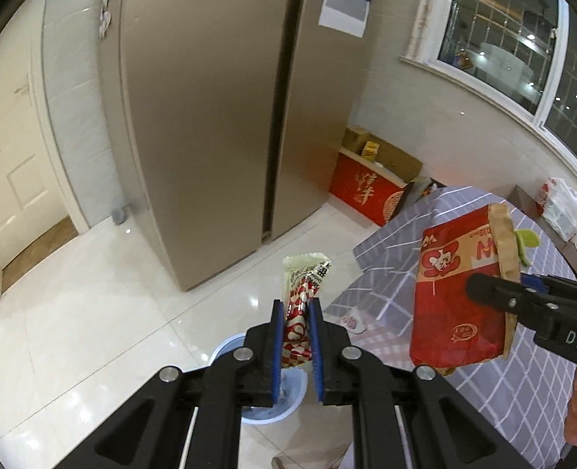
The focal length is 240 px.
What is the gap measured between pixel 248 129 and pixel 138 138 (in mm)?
319

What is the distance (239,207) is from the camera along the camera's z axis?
0.831 m

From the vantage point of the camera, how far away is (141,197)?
1.958 ft

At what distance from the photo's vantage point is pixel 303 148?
0.884 meters

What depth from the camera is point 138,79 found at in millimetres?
340

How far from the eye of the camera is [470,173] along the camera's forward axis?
977mm

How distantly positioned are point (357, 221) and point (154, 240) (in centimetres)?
104.3

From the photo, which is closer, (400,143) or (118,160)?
(118,160)

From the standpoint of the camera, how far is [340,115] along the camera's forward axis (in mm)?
924

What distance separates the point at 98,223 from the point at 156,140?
1.000 meters

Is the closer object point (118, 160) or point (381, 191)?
point (118, 160)

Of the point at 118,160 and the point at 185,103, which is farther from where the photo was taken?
the point at 118,160

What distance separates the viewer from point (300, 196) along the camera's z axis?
1.089 m

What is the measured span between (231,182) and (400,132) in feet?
3.342

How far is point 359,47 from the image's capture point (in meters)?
0.704

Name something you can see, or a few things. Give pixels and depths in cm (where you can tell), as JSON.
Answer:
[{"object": "tall fridge", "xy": [213, 120], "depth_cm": 54.2}, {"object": "pale blue bin", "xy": [288, 396]}, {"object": "red-and-white snack wrapper", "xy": [304, 298], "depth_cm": 12.1}, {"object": "red box", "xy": [367, 191], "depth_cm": 127.8}]

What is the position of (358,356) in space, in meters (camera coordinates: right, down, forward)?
(0.023, 0.040, 0.070)

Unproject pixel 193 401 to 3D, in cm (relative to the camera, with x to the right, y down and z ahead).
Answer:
(-3.1, 5.4, 6.1)
